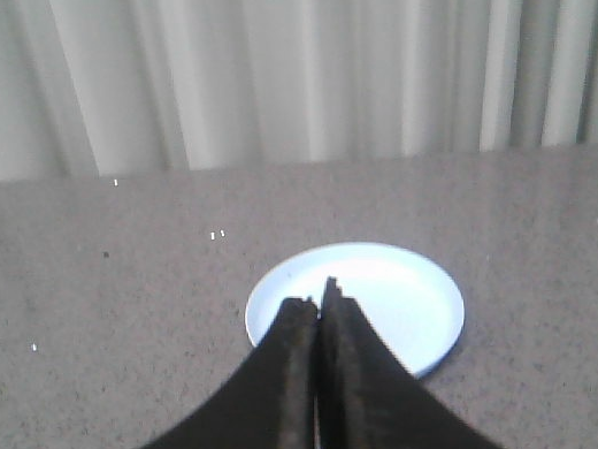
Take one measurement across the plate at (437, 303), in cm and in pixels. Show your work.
Physical size ≈ 18.7 cm
Opposite edges: (258, 283), (464, 322)
Apparent size = √((464 − 258)² + (322 − 283)²) = 210 px
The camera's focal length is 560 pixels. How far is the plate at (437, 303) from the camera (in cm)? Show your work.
Distance = focal length × physical size / apparent size = 560 × 18.7 / 210 = 49.9 cm
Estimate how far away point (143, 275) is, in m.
0.58
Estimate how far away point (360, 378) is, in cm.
8.5
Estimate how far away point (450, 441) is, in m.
0.07
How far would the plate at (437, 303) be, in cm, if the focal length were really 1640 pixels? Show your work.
Distance = focal length × physical size / apparent size = 1640 × 18.7 / 210 = 146.0 cm
